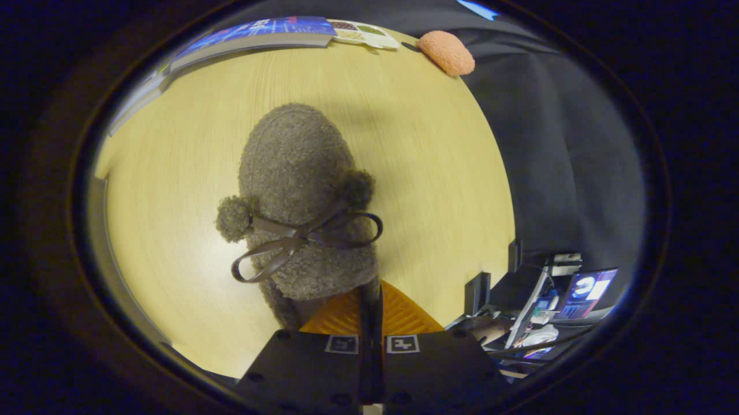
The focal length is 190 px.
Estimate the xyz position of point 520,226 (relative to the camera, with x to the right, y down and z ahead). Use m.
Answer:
(0.765, 0.070, 0.771)

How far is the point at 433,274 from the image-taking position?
0.722ft

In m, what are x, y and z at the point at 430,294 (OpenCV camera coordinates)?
(0.074, 0.118, 0.217)

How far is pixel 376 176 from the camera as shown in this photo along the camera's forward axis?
0.635 ft

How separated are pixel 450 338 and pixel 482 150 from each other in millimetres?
367

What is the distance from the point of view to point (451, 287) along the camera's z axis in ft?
0.78

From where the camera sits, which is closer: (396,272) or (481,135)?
(396,272)

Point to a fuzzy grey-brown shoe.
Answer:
[299,191]

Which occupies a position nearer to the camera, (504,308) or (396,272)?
(396,272)

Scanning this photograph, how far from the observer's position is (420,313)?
9.3 cm

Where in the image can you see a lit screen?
(585,290)

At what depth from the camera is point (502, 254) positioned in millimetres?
317

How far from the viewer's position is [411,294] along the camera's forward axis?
0.20 meters

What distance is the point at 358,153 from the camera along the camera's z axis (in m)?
0.19

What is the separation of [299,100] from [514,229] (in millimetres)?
485

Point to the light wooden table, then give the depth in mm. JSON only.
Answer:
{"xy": [426, 172], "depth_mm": 228}

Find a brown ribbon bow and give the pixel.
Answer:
(299, 240)

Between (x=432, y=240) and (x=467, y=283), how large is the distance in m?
0.12

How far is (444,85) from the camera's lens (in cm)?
30.0

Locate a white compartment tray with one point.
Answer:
(365, 31)

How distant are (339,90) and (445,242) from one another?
263 millimetres

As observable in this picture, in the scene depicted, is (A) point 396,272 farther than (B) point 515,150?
No
